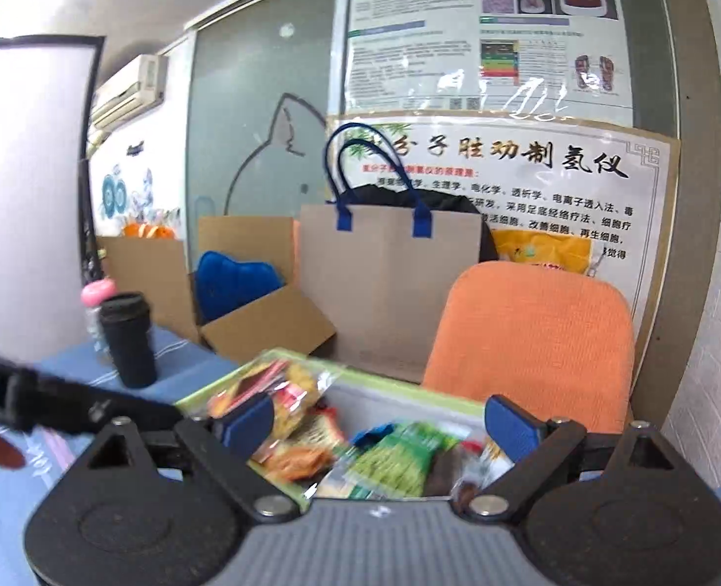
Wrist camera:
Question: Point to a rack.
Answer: no rack visible

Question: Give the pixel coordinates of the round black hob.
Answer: round black hob not found

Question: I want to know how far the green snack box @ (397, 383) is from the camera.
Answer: about 0.330 meters

